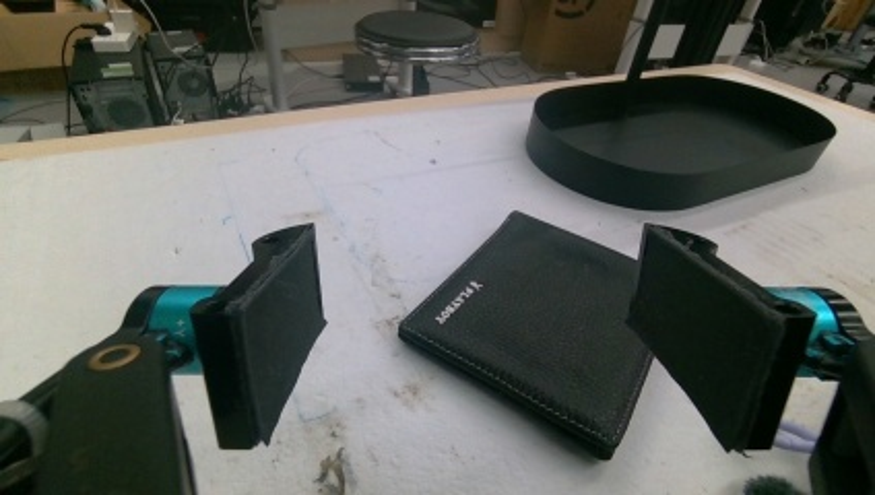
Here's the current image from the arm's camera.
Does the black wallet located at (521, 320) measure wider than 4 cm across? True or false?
True.
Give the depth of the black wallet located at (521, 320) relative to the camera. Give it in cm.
20.3
